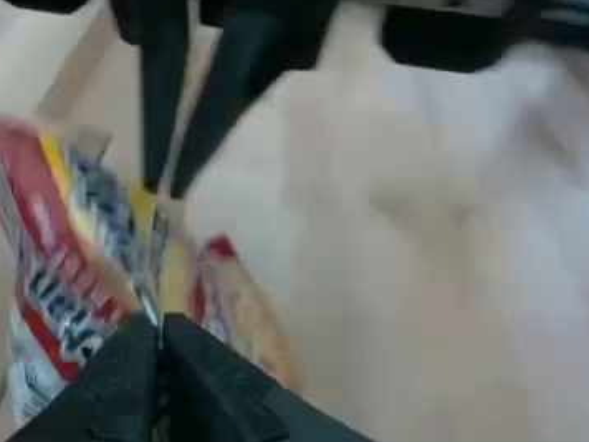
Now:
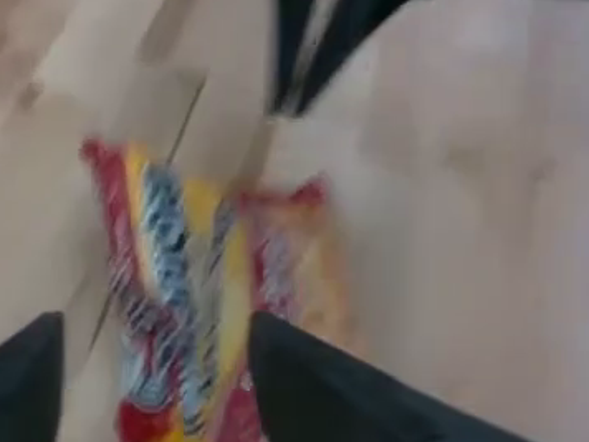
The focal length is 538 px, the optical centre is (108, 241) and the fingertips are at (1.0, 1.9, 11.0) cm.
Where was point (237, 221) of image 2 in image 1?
[173, 245]
